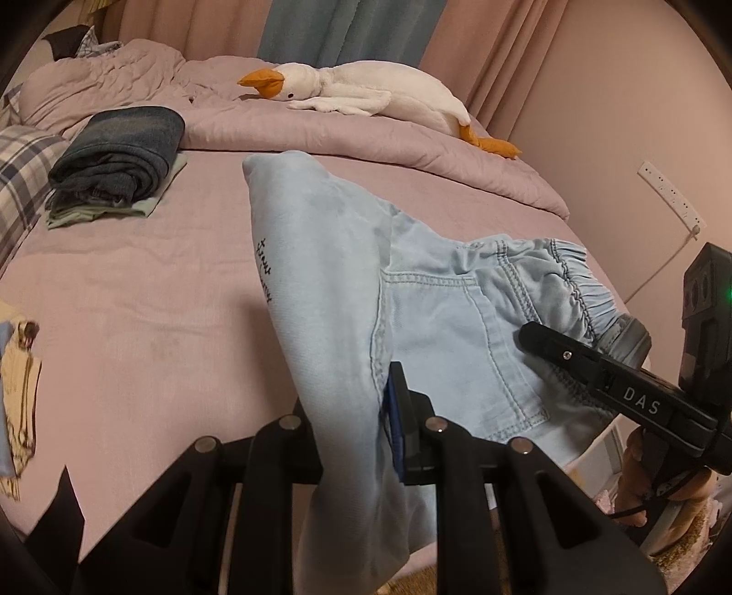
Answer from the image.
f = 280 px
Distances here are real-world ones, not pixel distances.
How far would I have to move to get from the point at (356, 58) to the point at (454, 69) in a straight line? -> approximately 55.5 cm
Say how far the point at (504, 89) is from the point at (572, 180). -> approximately 66.5 cm
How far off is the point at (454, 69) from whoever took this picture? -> approximately 108.8 cm
